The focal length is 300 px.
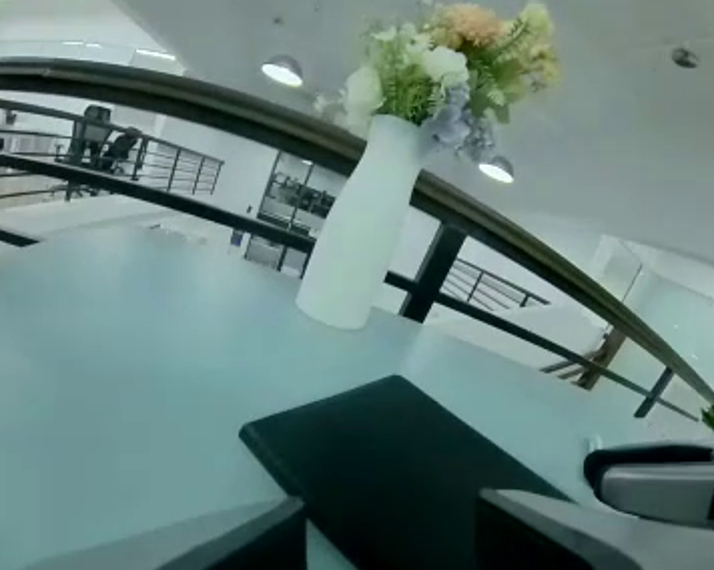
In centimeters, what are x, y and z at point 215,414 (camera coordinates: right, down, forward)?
(-8.3, 7.1, 15.5)

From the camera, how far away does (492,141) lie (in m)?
0.32

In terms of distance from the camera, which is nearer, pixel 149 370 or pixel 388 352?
pixel 149 370

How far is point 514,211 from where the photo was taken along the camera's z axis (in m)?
4.91

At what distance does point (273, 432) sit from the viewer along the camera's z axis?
146 millimetres

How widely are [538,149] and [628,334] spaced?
4.29 meters

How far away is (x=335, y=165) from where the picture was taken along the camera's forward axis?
60.5 cm

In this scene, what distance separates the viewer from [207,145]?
5.46m

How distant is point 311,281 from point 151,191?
0.48 metres

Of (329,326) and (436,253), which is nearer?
(329,326)

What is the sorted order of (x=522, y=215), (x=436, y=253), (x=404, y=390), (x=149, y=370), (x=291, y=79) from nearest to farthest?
(x=149, y=370), (x=404, y=390), (x=436, y=253), (x=291, y=79), (x=522, y=215)

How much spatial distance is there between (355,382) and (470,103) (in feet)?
1.01

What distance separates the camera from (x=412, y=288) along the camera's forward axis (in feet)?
2.32

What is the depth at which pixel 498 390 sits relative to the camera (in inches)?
14.30

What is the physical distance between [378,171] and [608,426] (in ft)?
1.93

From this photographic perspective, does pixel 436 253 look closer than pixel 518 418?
No

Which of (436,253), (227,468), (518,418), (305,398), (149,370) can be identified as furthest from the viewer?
(436,253)

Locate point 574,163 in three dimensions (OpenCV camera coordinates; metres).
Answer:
(2.920, -1.814, 3.578)

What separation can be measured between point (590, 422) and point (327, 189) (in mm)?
6517

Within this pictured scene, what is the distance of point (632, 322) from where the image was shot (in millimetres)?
824

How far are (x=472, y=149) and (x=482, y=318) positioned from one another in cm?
53.9

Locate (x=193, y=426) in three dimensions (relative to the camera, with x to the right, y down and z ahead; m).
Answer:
(-0.089, 0.072, 0.140)

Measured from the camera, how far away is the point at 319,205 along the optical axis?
21.054ft
